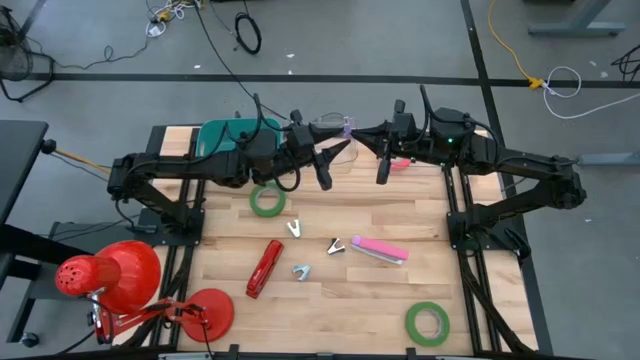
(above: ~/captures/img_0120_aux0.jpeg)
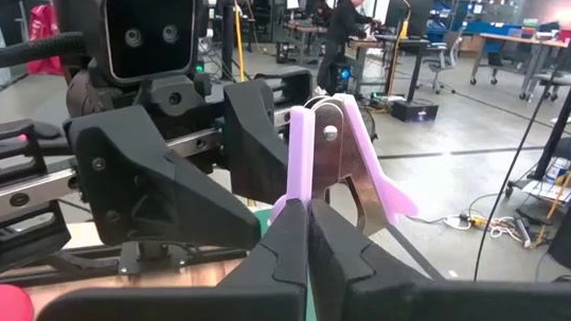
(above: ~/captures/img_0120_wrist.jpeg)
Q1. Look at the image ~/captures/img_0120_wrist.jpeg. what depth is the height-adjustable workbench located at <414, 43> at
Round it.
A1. approx. 4.4 m

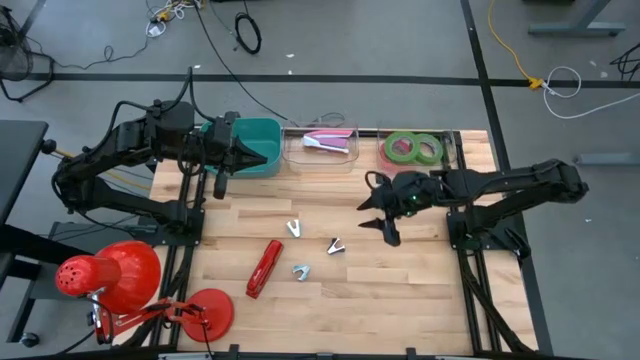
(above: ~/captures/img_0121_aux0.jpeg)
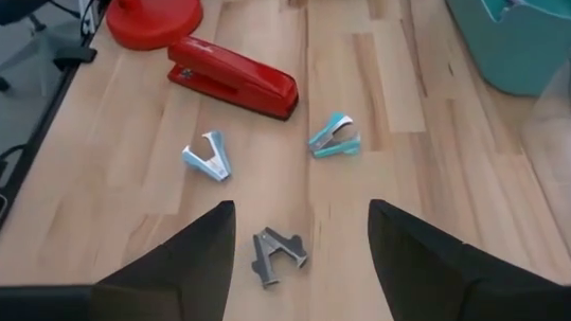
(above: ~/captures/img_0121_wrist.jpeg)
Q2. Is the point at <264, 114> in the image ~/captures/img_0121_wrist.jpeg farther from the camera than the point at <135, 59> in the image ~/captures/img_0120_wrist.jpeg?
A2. yes

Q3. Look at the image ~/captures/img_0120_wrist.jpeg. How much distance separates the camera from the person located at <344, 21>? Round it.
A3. approx. 4.6 m

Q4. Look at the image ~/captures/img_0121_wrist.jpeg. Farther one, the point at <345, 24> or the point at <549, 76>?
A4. the point at <345, 24>

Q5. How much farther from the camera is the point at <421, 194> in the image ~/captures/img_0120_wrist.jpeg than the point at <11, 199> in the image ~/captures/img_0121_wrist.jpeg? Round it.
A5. 2.4 m

